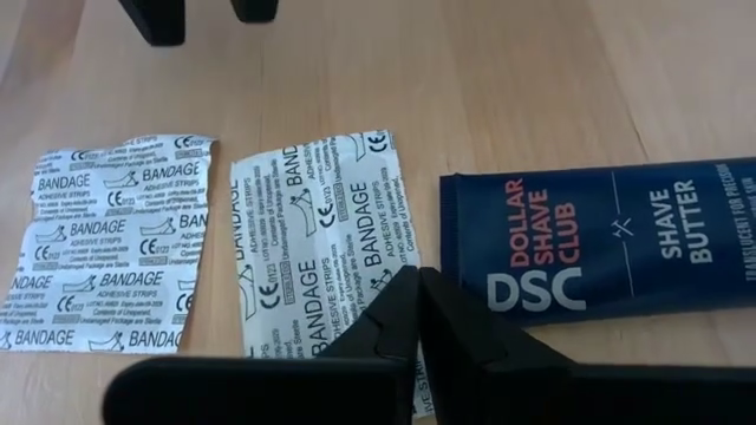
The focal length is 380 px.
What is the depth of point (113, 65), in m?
0.185
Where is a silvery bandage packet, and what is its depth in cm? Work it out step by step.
Position in the image: (100, 295)
Edges: (97, 351), (112, 149)
Size in the image = sqrt((112 - 97)**2 + (351 - 149)**2) = 203 px
True size ~ 8.3 cm
Depth = focal length * true size / size in the image = 380 * 8.3 / 203 = 15.5 cm
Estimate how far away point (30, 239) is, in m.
0.162
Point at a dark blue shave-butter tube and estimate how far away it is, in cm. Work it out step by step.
Position in the image: (586, 243)
Edges: (596, 169), (604, 316)
Size in the image = sqrt((604 - 596)**2 + (316 - 169)**2) = 147 px
True size ~ 3.7 cm
Depth = focal length * true size / size in the image = 380 * 3.7 / 147 = 9.6 cm
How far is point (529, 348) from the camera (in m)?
0.062
